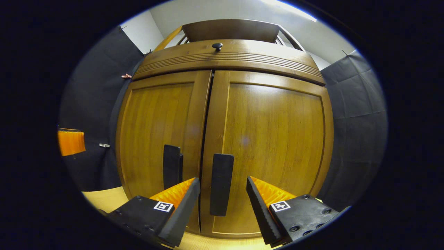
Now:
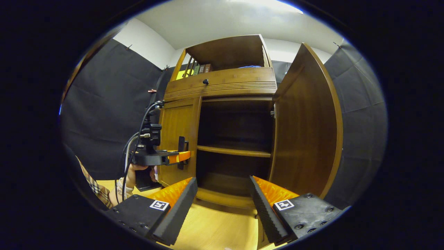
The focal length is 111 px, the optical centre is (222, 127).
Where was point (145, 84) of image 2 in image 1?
[120, 68]
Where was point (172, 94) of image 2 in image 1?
[152, 66]
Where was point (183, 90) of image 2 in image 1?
[173, 59]
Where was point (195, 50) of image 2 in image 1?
[194, 28]
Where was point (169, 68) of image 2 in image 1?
[151, 53]
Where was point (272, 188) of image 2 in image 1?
on the gripper
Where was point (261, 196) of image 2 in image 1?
on the gripper
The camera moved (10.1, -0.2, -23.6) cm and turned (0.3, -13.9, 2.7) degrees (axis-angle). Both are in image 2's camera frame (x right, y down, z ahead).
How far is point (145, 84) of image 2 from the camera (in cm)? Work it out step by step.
In image 1: (120, 68)
Lens distortion: too large to triangulate
Depth ~ 97.2 cm
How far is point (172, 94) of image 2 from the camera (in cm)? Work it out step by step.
In image 1: (152, 66)
Lens distortion: too large to triangulate
Depth ~ 52.3 cm
